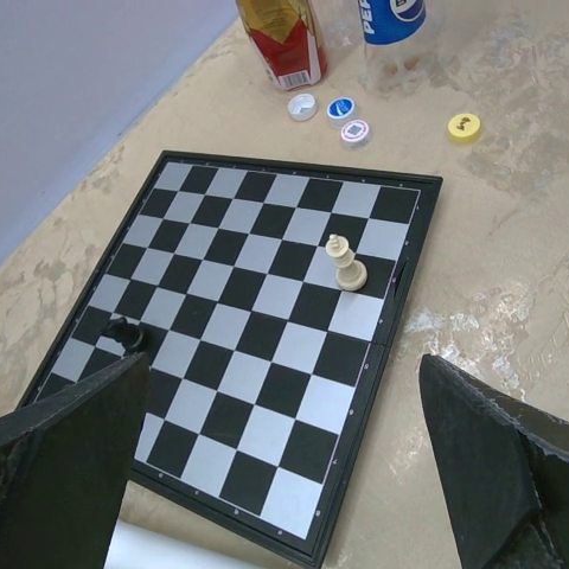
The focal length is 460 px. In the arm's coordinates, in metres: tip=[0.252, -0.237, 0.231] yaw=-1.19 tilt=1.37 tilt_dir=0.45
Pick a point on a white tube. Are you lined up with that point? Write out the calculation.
White tube: at (136, 548)
Where the gripper would land, going straight down: (393, 464)
Offset right in the image ≈ -0.179 m
Offset up in the image ≈ -0.052 m
Image right, in the arm's axes = (cos(yaw), sin(yaw)) = (cos(-1.19), sin(-1.19)) = (0.372, -0.928)
Image up, in the arm's axes = (-sin(yaw), cos(yaw)) = (0.928, 0.372)
Move = offset right * image right + offset up * image up = -0.179 * (0.372, -0.928) + (-0.052) * (0.928, 0.372) = (-0.115, 0.147) m
New position = tip + move = (0.252, -0.237) + (-0.115, 0.147) = (0.137, -0.090) m
Length of the move = sqrt((-0.115)^2 + 0.147^2) = 0.187 m
Lined up (within 0.02 m)? 0.187 >= 0.02, so no
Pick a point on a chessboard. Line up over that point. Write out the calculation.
Chessboard: at (268, 356)
Where the gripper would land, going straight down: (393, 464)
Offset right in the image ≈ -0.089 m
Offset up in the image ≈ 0.083 m
Image right, in the arm's axes = (cos(yaw), sin(yaw)) = (cos(-1.19), sin(-1.19)) = (0.372, -0.928)
Image up, in the arm's axes = (-sin(yaw), cos(yaw)) = (0.928, 0.372)
Move = offset right * image right + offset up * image up = -0.089 * (0.372, -0.928) + 0.083 * (0.928, 0.372) = (0.044, 0.113) m
New position = tip + move = (0.252, -0.237) + (0.044, 0.113) = (0.296, -0.124) m
Length of the move = sqrt(0.044^2 + 0.113^2) = 0.121 m
Lined up before the move (within 0.02 m)? 0.121 >= 0.02, so no
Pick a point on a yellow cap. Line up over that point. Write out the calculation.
Yellow cap: at (465, 125)
Where the gripper would land, going straight down: (393, 464)
Offset right in the image ≈ 0.097 m
Offset up in the image ≈ 0.290 m
Image right, in the arm's axes = (cos(yaw), sin(yaw)) = (cos(-1.19), sin(-1.19)) = (0.372, -0.928)
Image up, in the arm's axes = (-sin(yaw), cos(yaw)) = (0.928, 0.372)
Move = offset right * image right + offset up * image up = 0.097 * (0.372, -0.928) + 0.290 * (0.928, 0.372) = (0.305, 0.018) m
New position = tip + move = (0.252, -0.237) + (0.305, 0.018) = (0.557, -0.219) m
Length of the move = sqrt(0.305^2 + 0.018^2) = 0.306 m
Lined up before the move (within 0.02 m)? 0.306 >= 0.02, so no
